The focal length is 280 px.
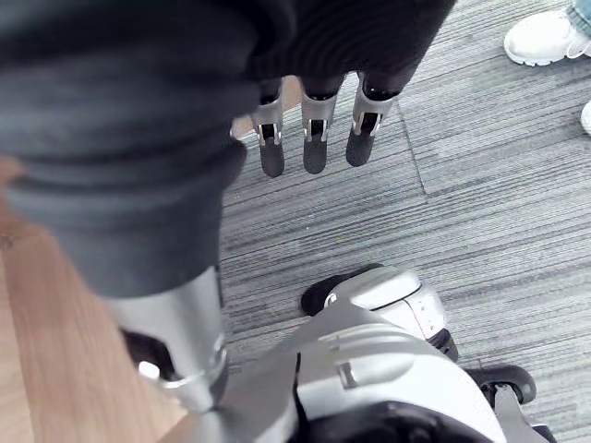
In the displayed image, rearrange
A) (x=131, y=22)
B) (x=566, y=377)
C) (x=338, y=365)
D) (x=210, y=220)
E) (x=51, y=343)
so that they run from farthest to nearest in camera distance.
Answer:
(x=51, y=343) > (x=566, y=377) > (x=338, y=365) > (x=210, y=220) > (x=131, y=22)

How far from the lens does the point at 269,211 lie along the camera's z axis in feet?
2.054

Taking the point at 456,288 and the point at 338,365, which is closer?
the point at 338,365

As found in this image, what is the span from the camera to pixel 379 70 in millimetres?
78

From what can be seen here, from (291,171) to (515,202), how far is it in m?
0.447

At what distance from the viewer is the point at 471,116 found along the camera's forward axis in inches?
22.05

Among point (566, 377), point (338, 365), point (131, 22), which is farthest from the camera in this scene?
point (566, 377)

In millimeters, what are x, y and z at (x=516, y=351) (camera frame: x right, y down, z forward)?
(434, 224, 525)

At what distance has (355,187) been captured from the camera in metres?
0.595

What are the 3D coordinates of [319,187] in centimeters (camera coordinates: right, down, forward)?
(7.0, -9.8, 60.9)

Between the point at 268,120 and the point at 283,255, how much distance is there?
1.568ft

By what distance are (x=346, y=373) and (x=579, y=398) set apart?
2.320ft

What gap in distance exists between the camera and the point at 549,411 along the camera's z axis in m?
0.509

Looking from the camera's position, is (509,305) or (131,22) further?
(509,305)

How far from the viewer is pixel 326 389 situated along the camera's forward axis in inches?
5.32

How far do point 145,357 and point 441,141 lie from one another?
0.647 m

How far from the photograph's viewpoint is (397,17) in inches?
2.42

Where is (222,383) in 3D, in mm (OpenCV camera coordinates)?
(-19, 44, 82)

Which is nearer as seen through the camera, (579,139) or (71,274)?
(579,139)

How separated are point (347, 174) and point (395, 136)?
126 millimetres

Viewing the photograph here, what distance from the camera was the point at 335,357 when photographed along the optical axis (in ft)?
0.396

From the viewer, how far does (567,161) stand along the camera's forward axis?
0.525 m

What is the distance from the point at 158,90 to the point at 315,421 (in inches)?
5.76
